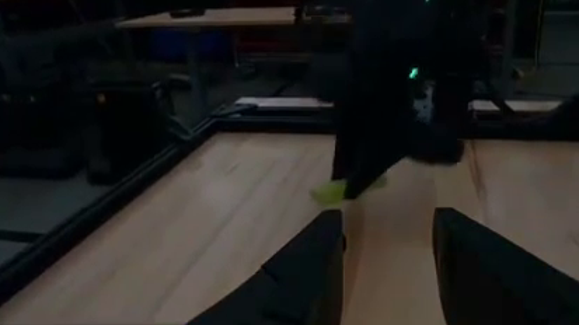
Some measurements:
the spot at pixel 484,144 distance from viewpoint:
59.5 cm
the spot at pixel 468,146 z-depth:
59.5 cm
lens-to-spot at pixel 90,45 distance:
362.5 cm
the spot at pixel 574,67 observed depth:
340.4 cm
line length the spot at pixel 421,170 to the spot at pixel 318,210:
15.0 cm
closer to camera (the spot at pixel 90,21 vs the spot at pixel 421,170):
the spot at pixel 421,170
